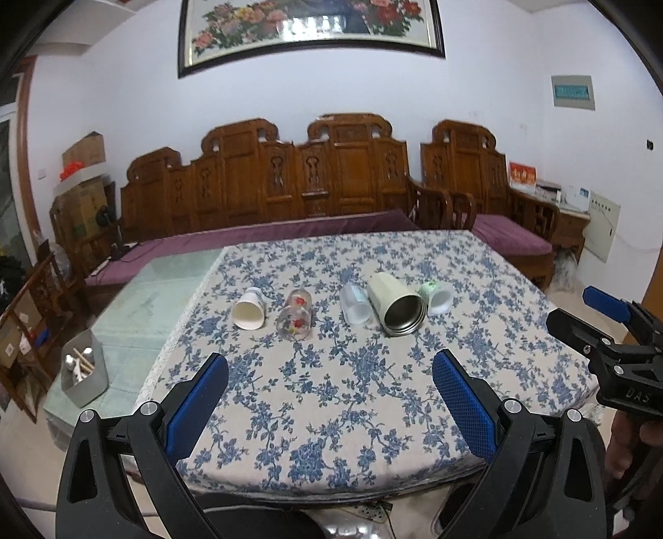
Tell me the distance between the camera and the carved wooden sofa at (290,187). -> 147 cm
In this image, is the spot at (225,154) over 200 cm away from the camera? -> no
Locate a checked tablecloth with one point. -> checked tablecloth not visible
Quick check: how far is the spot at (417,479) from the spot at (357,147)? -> 159 cm
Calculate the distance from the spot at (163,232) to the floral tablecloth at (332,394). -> 174 cm
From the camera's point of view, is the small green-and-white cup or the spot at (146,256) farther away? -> the spot at (146,256)
